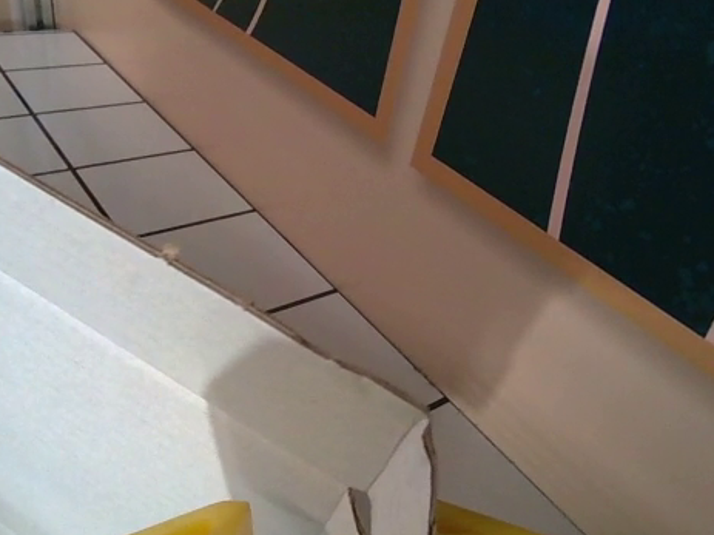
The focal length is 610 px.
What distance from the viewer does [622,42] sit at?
0.708ft

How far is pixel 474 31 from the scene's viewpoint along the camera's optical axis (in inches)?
10.28

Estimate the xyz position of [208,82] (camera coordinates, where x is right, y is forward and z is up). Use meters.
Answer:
(-0.109, 0.448, 0.136)

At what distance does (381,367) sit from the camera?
333 millimetres

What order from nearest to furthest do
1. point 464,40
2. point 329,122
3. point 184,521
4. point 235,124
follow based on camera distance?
point 184,521 < point 464,40 < point 329,122 < point 235,124

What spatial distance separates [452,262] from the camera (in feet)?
0.98

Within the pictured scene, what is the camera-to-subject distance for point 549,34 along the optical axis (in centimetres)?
23.5

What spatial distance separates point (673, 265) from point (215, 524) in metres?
0.19

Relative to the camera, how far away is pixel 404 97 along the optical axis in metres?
0.30

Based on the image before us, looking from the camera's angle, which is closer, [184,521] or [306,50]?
[184,521]

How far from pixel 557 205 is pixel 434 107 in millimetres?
76

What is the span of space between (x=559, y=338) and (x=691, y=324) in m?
0.05

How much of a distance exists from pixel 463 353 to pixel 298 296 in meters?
0.11

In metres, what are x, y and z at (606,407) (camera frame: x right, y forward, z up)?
(0.100, 0.249, -0.057)

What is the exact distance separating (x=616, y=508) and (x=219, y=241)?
27.2 centimetres

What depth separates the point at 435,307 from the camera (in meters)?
0.31

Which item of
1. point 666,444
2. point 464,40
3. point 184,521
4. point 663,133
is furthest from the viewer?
point 464,40

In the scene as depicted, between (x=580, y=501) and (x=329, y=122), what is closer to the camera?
(x=580, y=501)

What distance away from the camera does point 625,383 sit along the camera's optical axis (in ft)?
0.79

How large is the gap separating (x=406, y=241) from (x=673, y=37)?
0.15m

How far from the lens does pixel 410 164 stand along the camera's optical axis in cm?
30.6

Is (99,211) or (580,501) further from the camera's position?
(99,211)

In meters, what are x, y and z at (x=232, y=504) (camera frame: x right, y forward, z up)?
(-0.018, 0.084, -0.034)
